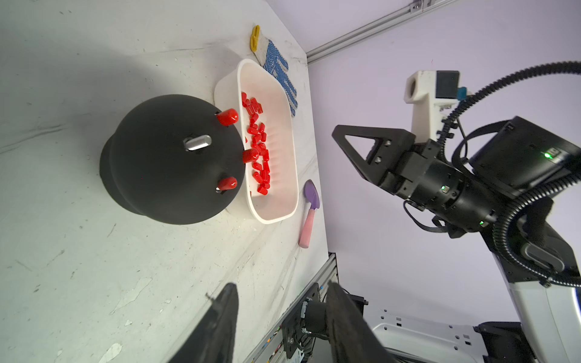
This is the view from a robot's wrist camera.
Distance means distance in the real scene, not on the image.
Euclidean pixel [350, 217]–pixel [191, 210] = 68.5 cm
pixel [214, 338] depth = 6.2 cm
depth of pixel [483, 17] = 56.8 cm
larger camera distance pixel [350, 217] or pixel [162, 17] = pixel [350, 217]
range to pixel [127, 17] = 23.2 cm
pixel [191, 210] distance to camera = 17.2 cm
